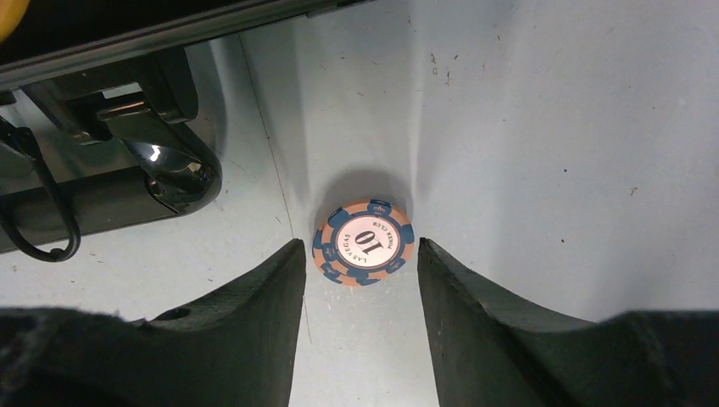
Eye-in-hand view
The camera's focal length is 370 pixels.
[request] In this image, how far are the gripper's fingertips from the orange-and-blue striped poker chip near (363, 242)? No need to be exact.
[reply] 0.01 meters
